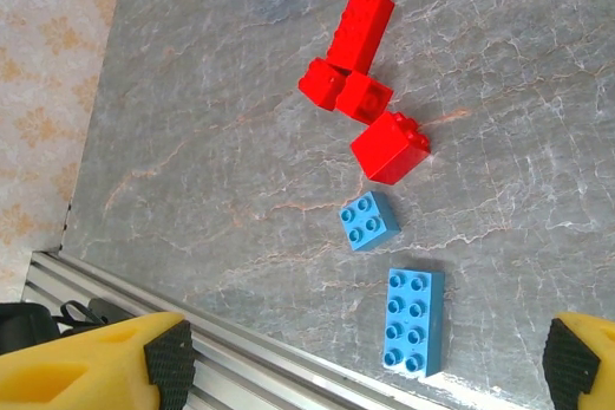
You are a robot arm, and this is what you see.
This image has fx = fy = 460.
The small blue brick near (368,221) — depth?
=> Estimated at 32.0cm.
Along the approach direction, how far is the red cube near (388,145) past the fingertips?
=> 21.4cm.
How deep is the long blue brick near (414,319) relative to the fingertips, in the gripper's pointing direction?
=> 14.8cm along the approach axis.
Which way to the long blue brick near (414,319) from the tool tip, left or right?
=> Easy: right.
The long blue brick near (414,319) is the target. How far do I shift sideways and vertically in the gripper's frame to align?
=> To center the long blue brick near (414,319) on the tool axis, the gripper moves 3.0cm to the right and 14.5cm down.
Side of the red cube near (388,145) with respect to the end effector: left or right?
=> Right, no doubt.
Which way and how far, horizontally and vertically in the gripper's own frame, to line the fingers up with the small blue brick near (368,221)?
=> The gripper should go 0.1cm to the right and 10.6cm down.
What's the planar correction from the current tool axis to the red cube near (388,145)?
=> The sideways and vertical offset from the gripper's axis to the red cube near (388,145) is 1.5cm to the right and 5.5cm down.
